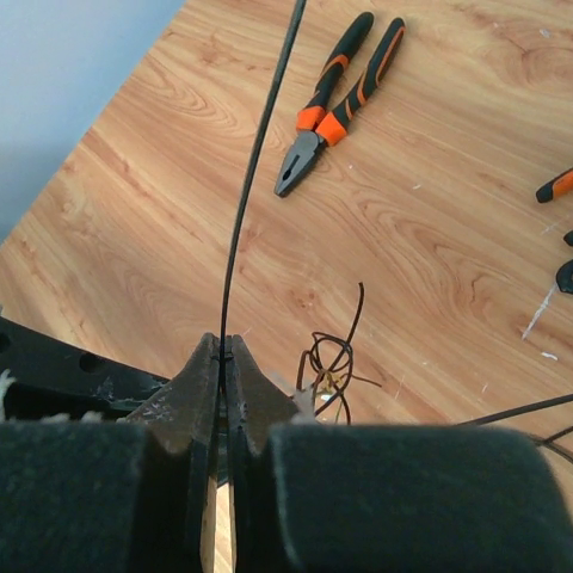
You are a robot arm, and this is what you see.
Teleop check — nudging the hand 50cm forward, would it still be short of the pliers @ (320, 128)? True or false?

False.

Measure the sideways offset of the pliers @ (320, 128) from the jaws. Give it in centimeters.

For the pliers @ (320, 128): 9.5cm to the right.

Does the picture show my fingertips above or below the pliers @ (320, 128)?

The fingertips appear below the pliers @ (320, 128) in the picture.

